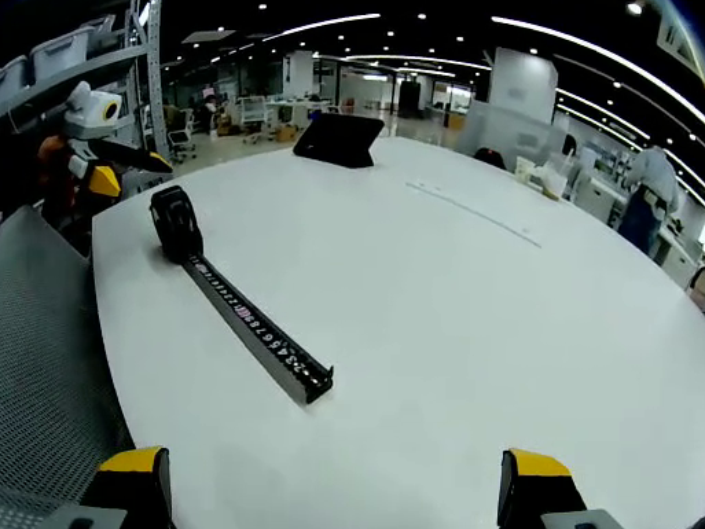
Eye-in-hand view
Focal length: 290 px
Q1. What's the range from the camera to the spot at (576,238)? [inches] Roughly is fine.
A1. Around 21 inches

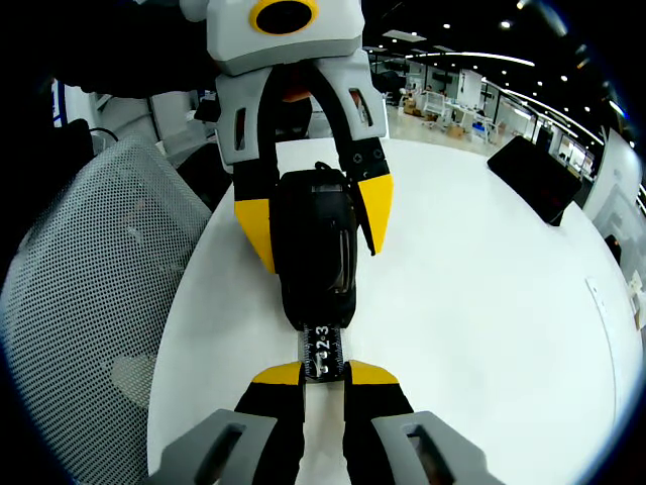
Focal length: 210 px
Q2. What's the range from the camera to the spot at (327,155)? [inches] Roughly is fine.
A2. Around 15 inches

